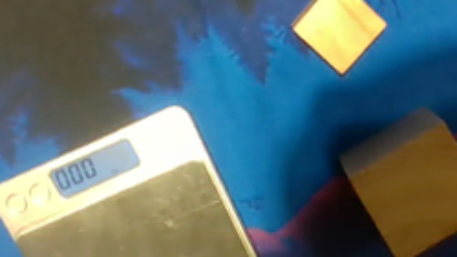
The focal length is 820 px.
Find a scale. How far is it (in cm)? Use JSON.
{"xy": [121, 219], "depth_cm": 40.4}
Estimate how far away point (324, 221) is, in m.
0.420
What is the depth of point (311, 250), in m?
0.425
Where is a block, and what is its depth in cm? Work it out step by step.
Pixel: (408, 172)
Opposite edges: (385, 131), (447, 236)
Span in the image = √((447 - 385)² + (236 - 131)²) = 122 px
Real span ≈ 5.7 cm
Depth = focal length × real span / span in the image = 820 × 5.7 / 122 = 38.3 cm
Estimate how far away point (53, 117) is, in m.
0.402
